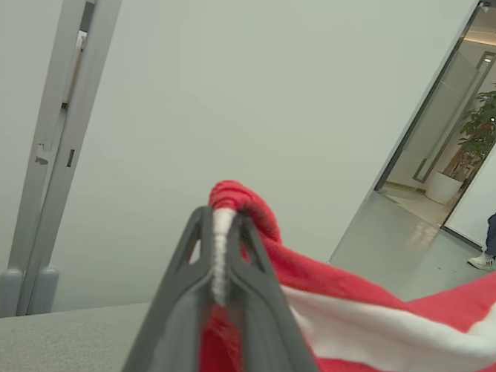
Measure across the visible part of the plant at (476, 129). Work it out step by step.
Actual span ~ 34.7 cm
Edge pixels: (465, 122), (495, 141)
Apparent span = sqrt((495 - 465)**2 + (141 - 122)**2) = 36 px
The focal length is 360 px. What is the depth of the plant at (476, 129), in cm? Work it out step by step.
Distance from the camera = focal length * actual span / apparent span = 360 * 34.7 / 36 = 347.0 cm
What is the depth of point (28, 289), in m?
0.734
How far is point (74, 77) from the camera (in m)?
0.596
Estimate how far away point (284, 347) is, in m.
0.061
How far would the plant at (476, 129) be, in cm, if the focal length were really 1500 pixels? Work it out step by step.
Distance from the camera = focal length * actual span / apparent span = 1500 * 34.7 / 36 = 1445.8 cm
